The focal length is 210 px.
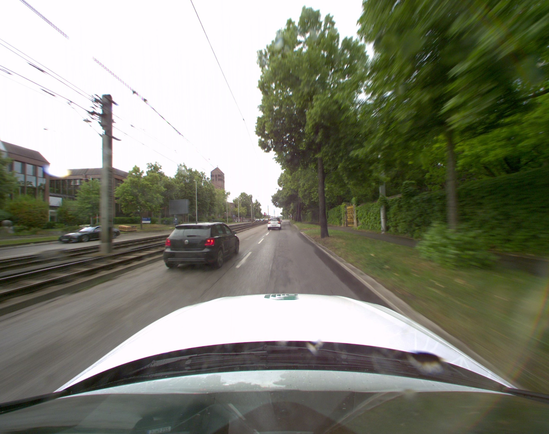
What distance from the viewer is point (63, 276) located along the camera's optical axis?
238 inches

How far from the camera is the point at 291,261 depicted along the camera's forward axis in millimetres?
7141

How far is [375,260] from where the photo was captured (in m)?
6.03

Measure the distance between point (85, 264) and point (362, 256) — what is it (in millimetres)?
9534

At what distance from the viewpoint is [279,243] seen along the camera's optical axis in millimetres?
11955

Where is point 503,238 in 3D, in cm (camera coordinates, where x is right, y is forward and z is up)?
(754, 688, -75)

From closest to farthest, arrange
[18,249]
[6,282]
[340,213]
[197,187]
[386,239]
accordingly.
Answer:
[6,282] → [386,239] → [18,249] → [340,213] → [197,187]

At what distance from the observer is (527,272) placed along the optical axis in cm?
462

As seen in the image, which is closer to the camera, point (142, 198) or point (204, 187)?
point (142, 198)

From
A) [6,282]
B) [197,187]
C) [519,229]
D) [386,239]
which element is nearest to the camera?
[6,282]

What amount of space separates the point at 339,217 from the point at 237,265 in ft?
71.8

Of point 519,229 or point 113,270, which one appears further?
point 519,229

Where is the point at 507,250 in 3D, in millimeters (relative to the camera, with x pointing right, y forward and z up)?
(7450, 6667, -1120)

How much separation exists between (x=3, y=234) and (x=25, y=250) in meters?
11.3

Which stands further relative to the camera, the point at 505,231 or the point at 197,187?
the point at 197,187

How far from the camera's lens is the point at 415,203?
11.5 m

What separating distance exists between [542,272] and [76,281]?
10709mm

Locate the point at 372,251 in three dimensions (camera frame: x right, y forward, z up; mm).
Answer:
(3179, 6929, -1174)

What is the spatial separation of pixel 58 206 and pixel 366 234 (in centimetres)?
4074

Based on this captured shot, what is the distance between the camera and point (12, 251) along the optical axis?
14098 mm

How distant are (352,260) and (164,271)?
519 cm

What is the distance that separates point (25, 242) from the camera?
56.7ft

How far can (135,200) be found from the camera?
31.8 m
